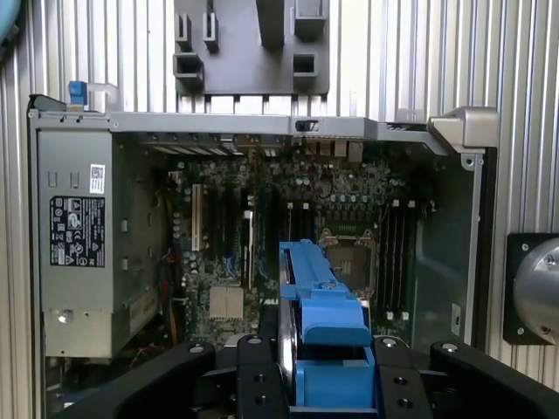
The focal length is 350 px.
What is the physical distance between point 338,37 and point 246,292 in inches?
14.41

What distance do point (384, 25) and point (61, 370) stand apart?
56.1 cm

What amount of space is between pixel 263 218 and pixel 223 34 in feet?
0.82

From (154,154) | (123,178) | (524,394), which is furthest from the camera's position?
(154,154)

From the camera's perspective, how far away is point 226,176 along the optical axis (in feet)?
1.50

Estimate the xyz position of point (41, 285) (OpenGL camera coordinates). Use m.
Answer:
(-0.219, -0.065, -0.315)

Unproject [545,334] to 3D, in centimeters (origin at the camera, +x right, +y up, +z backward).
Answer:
(36.5, -16.5, -46.8)

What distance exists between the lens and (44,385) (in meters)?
0.33

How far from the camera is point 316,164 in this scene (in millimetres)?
451

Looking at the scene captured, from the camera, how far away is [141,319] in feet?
1.29

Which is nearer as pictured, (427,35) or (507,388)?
(507,388)

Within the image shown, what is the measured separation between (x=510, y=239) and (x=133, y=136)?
1.646 feet

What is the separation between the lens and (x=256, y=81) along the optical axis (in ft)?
1.51

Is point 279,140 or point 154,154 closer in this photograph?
point 279,140

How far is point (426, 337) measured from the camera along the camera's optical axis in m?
0.43

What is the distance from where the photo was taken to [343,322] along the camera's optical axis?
106 mm

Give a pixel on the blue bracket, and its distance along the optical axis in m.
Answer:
(323, 305), 0.114 m

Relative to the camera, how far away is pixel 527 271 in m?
0.47
